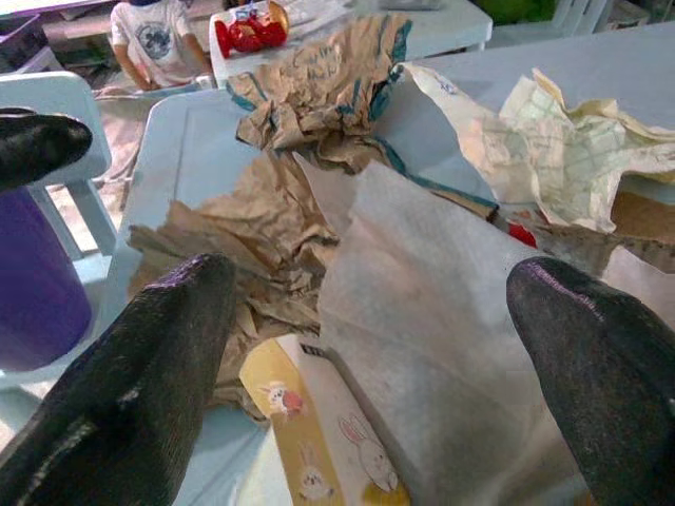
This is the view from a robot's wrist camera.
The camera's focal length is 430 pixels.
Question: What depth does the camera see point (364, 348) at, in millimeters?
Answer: 134

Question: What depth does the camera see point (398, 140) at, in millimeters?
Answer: 274

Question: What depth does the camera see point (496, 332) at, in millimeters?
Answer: 132

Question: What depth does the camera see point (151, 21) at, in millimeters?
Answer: 1486

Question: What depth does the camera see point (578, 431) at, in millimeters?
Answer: 77

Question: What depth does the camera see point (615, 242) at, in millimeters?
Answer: 166

